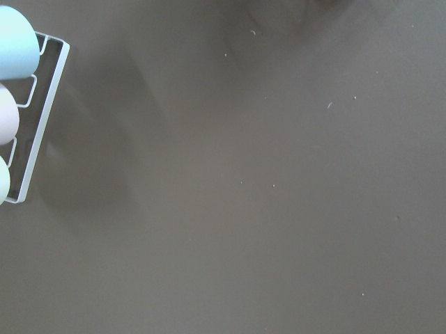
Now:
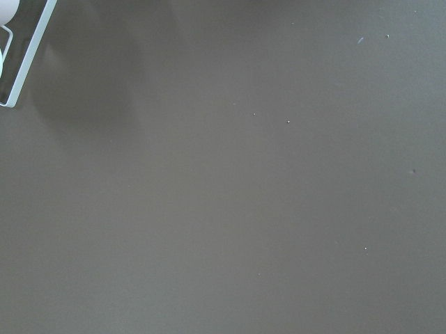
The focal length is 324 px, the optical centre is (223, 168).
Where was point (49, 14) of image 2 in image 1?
[47, 115]
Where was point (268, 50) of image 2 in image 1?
[247, 124]
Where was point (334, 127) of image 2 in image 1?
[317, 186]
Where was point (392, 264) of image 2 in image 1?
[389, 308]
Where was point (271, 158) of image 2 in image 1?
[262, 221]
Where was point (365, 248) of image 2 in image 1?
[361, 296]
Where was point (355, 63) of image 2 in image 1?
[328, 126]
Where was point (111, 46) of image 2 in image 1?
[105, 137]
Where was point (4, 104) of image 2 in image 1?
[16, 200]
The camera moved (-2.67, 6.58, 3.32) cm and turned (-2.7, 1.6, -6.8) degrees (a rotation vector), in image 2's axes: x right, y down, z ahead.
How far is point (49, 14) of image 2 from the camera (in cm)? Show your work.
Same point in image 1: (47, 115)
Lens distortion: small
Corrected for the turn = (47, 115) rotated by (2.7, -1.6, 6.8) degrees = (42, 77)
Parallax in y = 77 − 14 = 63 px
Pixels from centre = 77 − 168 = -91 px
Depth = (focal length × move down − pixels from centre × move ahead) ÷ parallax = (324 × 6.58 − (-91) × 3.32) ÷ 63 = (2131.92 − (-302.12)) ÷ 63 = 2434.04 ÷ 63 = 38.6 cm
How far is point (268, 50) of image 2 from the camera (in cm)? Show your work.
Same point in image 1: (247, 124)
Lens distortion: small
Corrected for the turn = (247, 124) rotated by (2.7, -1.6, 6.8) degrees = (244, 111)
Parallax in y = 111 − 50 = 61 px
Pixels from centre = 111 − 168 = -57 px
Depth = (focal length × move down − pixels from centre × move ahead) ÷ parallax = (324 × 6.58 − (-57) × 3.32) ÷ 61 = (2131.92 − (-189.24)) ÷ 61 = 2321.16 ÷ 61 = 38.1 cm
